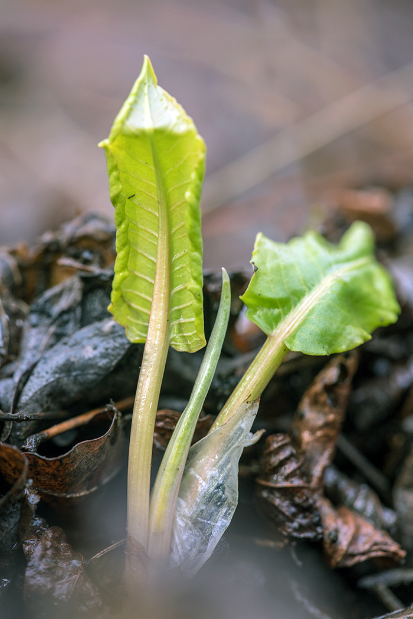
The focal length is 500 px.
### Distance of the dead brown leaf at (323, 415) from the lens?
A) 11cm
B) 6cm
A

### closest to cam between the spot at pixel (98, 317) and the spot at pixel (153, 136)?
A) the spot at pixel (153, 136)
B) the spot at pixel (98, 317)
A

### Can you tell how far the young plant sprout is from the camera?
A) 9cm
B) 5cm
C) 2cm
A

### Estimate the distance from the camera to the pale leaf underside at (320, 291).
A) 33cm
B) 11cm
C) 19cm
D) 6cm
B

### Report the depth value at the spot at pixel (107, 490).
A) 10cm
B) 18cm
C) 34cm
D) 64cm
A

